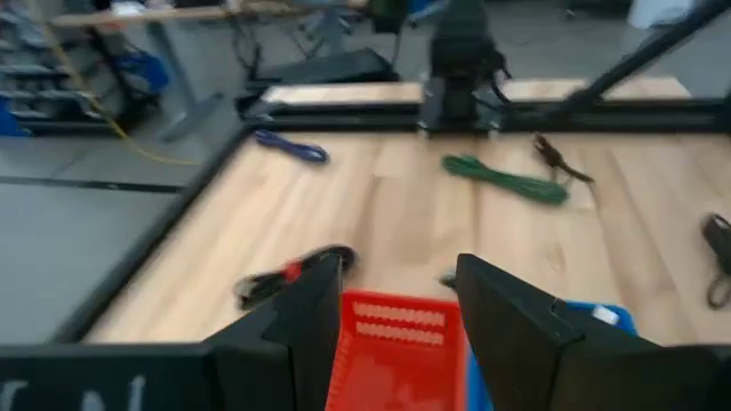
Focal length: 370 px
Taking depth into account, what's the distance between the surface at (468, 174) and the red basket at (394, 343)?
About 0.257 m, straight-line.
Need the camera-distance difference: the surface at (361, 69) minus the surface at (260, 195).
About 0.760 m.
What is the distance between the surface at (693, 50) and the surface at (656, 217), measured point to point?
Roughly 3.042 m in a straight line.
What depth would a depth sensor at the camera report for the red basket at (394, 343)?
Looks like 0.336 m.
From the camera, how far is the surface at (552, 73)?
Roughly 2.582 m.
